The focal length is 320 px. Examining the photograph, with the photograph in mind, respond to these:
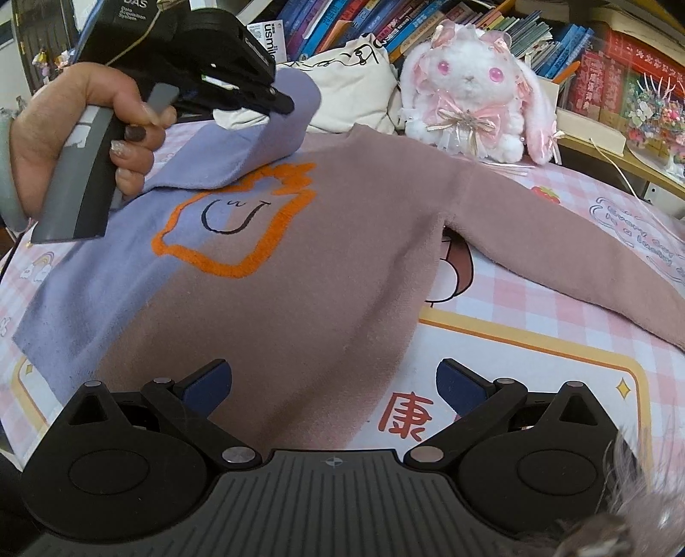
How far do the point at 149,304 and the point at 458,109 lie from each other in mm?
383

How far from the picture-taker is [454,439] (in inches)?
2.38

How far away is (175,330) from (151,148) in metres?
0.12

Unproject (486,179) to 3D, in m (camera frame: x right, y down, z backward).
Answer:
(0.165, -0.112, -0.298)

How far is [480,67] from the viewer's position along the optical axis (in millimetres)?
267

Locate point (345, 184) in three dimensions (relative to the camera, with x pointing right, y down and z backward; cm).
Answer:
(1.4, -9.9, -30.4)

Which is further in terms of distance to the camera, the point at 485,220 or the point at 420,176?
the point at 420,176

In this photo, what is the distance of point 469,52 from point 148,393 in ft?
1.33

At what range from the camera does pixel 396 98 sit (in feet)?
1.28

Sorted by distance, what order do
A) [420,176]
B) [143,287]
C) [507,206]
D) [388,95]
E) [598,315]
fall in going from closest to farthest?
[598,315] < [143,287] < [507,206] < [420,176] < [388,95]

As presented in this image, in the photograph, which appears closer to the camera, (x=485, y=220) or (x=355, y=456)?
(x=355, y=456)

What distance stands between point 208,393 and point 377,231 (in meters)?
0.19

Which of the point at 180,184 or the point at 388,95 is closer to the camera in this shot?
the point at 180,184

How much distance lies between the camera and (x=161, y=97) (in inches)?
5.92

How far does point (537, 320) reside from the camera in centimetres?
19.0

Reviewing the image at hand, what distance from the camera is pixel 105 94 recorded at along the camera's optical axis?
11.8 centimetres

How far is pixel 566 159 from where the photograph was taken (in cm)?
34.3

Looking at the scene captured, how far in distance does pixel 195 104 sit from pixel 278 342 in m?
0.18

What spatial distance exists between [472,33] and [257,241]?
332mm

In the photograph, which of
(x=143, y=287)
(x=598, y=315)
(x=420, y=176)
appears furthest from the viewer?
(x=420, y=176)

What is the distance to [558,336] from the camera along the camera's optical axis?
178 millimetres

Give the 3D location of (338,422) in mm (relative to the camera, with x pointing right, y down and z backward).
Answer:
(4, 73, -159)

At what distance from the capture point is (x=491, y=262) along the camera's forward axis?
0.758 feet
